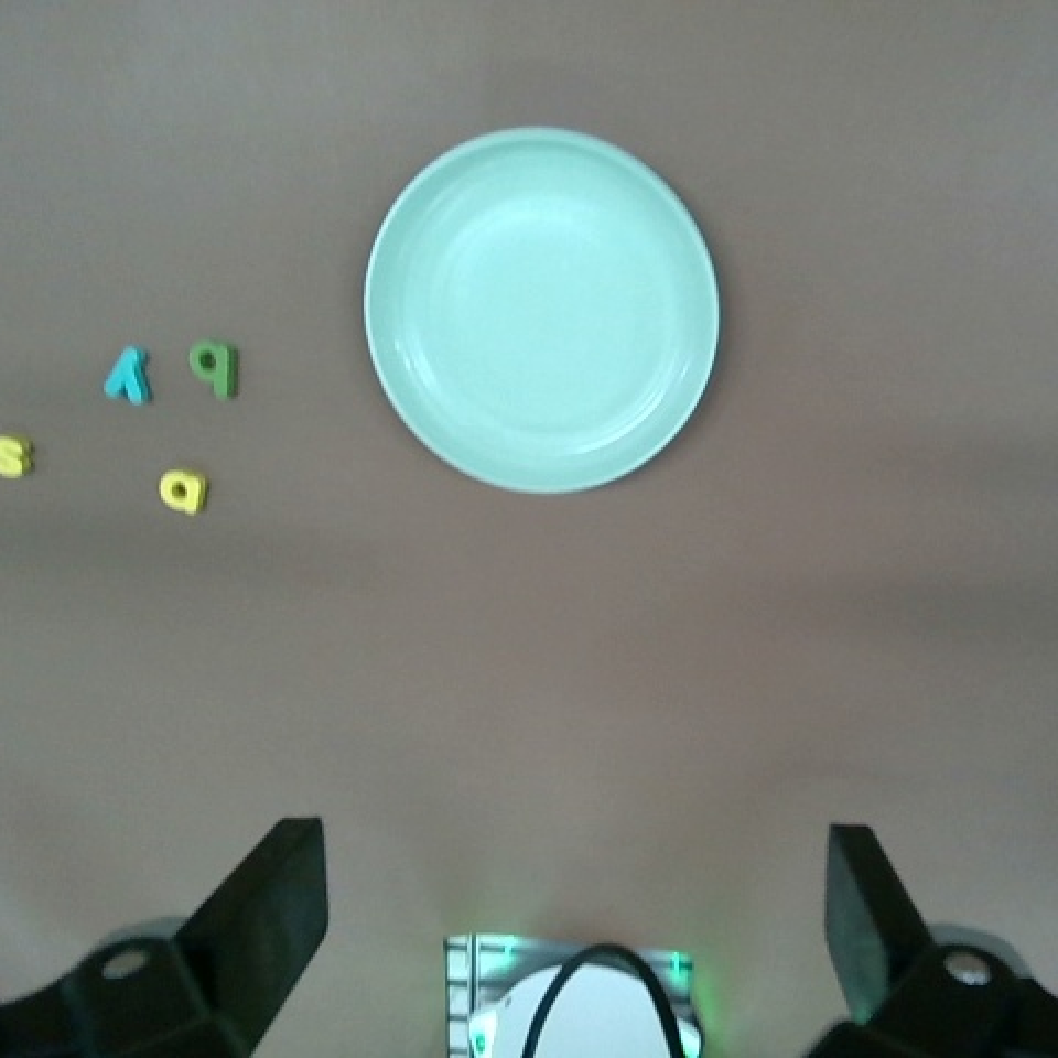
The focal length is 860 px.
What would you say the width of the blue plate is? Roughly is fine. about 197 millimeters
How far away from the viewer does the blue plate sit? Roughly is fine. about 489 millimeters
